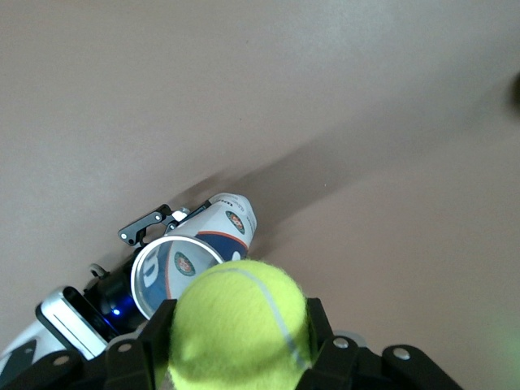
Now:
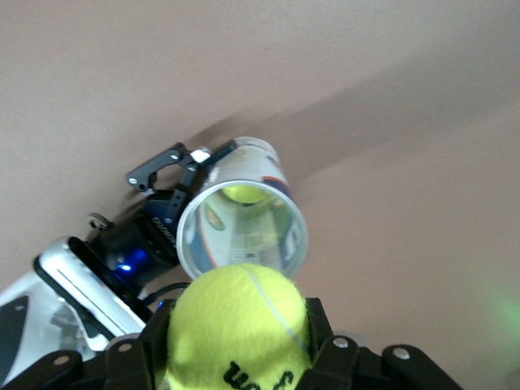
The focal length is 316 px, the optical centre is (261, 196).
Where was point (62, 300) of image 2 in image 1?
[58, 341]
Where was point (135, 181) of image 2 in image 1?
[125, 236]
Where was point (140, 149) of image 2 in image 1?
[138, 205]
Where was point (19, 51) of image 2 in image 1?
[44, 130]
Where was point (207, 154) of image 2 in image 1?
[185, 214]
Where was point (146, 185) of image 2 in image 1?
[134, 240]
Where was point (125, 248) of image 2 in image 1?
[116, 295]
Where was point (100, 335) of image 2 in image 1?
hidden
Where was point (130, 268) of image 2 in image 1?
[119, 312]
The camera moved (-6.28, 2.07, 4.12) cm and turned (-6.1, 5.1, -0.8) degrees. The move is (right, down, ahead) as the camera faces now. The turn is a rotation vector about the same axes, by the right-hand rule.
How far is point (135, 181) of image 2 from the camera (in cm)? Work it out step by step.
In image 1: (125, 236)
Lens distortion: small
Corrected for the turn = (125, 236) rotated by (6.1, -5.1, 0.8) degrees = (91, 201)
Parallax in x = 91 - 135 = -44 px
Pixels from centre = 91 - 261 = -170 px
Depth = (focal length * move right - pixels from centre * move ahead) / parallax = (316 * (-6.28) - (-170) * 4.12) / (-44) = (-1984.48 - (-700.4)) / (-44) = -1284.08 / (-44) = 29.2 cm
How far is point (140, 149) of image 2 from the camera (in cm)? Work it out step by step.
In image 1: (138, 205)
Lens distortion: small
Corrected for the turn = (138, 205) rotated by (6.1, -5.1, 0.8) degrees = (104, 169)
Parallax in x = 104 - 140 = -36 px
Pixels from centre = 104 - 261 = -157 px
Depth = (focal length * move right - pixels from centre * move ahead) / parallax = (316 * (-6.28) - (-157) * 4.12) / (-36) = (-1984.48 - (-646.84)) / (-36) = -1337.64 / (-36) = 37.2 cm
